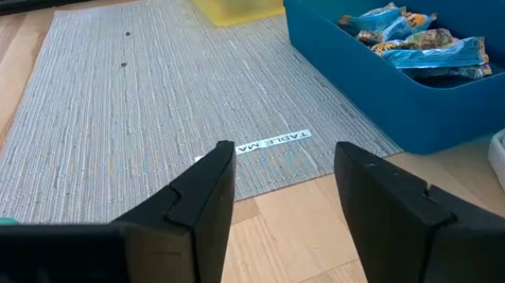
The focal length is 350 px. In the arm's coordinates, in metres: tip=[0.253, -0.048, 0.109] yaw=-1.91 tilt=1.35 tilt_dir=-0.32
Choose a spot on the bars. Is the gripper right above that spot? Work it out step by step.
Bars: at (420, 38)
Where the gripper would land: below the picture
Gap right in the picture ≈ 0.163 m
Gap up in the picture ≈ 0.265 m
Picture right, in the arm's axes = (cos(yaw), sin(yaw)) = (cos(-1.91), sin(-1.91)) = (-0.333, -0.943)
Picture up, in the arm's axes = (-sin(yaw), cos(yaw)) = (0.943, -0.333)
Move = gap right × picture right + gap up × picture up = 0.163 × (-0.333, -0.943) + 0.265 × (0.943, -0.333) = (0.196, -0.242) m
Goal = tip + move = (0.253, -0.048) + (0.196, -0.242) = (0.449, -0.290) m
Distance to move = √(0.196² + (-0.242)²) = 0.311 m
Lined up (within 0.02 m)? 0.311 ≥ 0.02, so no
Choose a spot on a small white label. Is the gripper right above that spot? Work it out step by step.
Small white label: at (273, 142)
Where the gripper would land: below the picture
Gap right in the picture ≈ -0.003 m
Gap up in the picture ≈ 0.139 m
Picture right, in the arm's axes = (cos(yaw), sin(yaw)) = (cos(-1.91), sin(-1.91)) = (-0.333, -0.943)
Picture up, in the arm's axes = (-sin(yaw), cos(yaw)) = (0.943, -0.333)
Move = gap right × picture right + gap up × picture up = -0.003 × (-0.333, -0.943) + 0.139 × (0.943, -0.333) = (0.132, -0.043) m
Goal = tip + move = (0.253, -0.048) + (0.132, -0.043) = (0.385, -0.091) m
Distance to move = √(0.132² + (-0.043)²) = 0.139 m
Lined up (within 0.02 m)? 0.139 ≥ 0.02, so no
